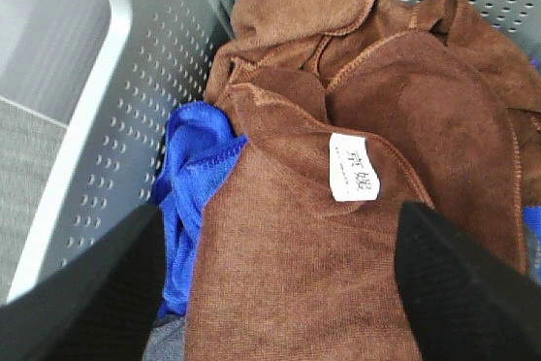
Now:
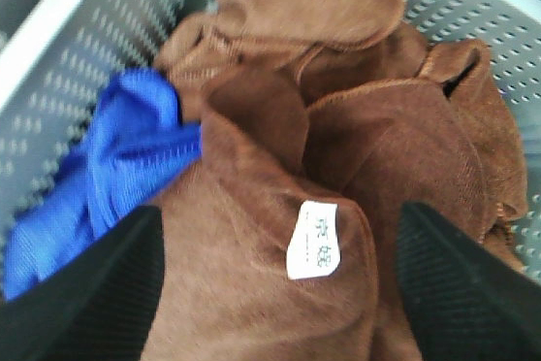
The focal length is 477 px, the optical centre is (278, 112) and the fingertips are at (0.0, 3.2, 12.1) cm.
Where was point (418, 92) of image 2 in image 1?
[408, 39]
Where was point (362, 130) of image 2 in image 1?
[381, 92]
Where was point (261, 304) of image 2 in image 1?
[337, 253]
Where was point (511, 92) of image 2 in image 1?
[503, 23]
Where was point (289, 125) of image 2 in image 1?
[308, 94]
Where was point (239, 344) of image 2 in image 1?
[329, 292]
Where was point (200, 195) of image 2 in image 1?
[256, 171]
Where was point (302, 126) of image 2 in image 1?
[319, 92]
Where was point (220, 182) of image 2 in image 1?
[266, 152]
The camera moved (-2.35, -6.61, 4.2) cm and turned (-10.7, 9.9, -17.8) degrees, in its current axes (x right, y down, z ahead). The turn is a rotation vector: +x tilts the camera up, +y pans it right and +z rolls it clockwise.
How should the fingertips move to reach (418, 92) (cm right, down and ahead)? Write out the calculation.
In image 1: (408, 39)
Lens distortion: small
With the camera's turn undone = (408, 39) rotated by (10.7, -9.9, 17.8) degrees = (357, -19)
Shift in y = -19 − 92 = -111 px
Pixels from centre = -19 − 112 = -131 px
Depth = (focal length × move down − pixels from centre × move ahead) ÷ shift = (477 × (-6.61) − (-131) × 4.2) ÷ (-111) = (-3152.97 − (-550.2)) ÷ (-111) = -2602.77 ÷ (-111) = 23.4 cm
Right of the camera = (x − centre x) × depth ÷ focal length = (418 − 278) × 23.4 ÷ 477 = 6.9 cm
Down from the camera = (y − centre y) × depth ÷ focal length = (92 − 112) × 23.4 ÷ 477 = -1.0 cm
From the fingertips = (right, down, depth) − fingertips = (6.9, -1.0, 23.4) − (0.0, 3.2, 12.1) = (6.9, -4.2, 11.3) cm
Between the fingers? no
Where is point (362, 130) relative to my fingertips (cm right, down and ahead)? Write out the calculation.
In image 1: (381, 92)
Lens distortion: small
With the camera's turn undone = (381, 92) rotated by (10.7, -9.9, 17.8) degrees = (314, 24)
Shift in y = 24 − 130 = -106 px
Pixels from centre = 24 − 112 = -88 px
Depth = (focal length × move down − pixels from centre × move ahead) ÷ shift = (477 × (-6.61) − (-88) × 4.2) ÷ (-106) = (-3152.97 − (-369.6)) ÷ (-106) = -2783.37 ÷ (-106) = 26.3 cm
Right of the camera = (x − centre x) × depth ÷ focal length = (362 − 278) × 26.3 ÷ 477 = 4.6 cm
Down from the camera = (y − centre y) × depth ÷ focal length = (130 − 112) × 26.3 ÷ 477 = 1.0 cm
From the fingertips = (right, down, depth) − fingertips = (4.6, 1.0, 26.3) − (0.0, 3.2, 12.1) = (4.6, -2.2, 14.2) cm
Between the fingers? no
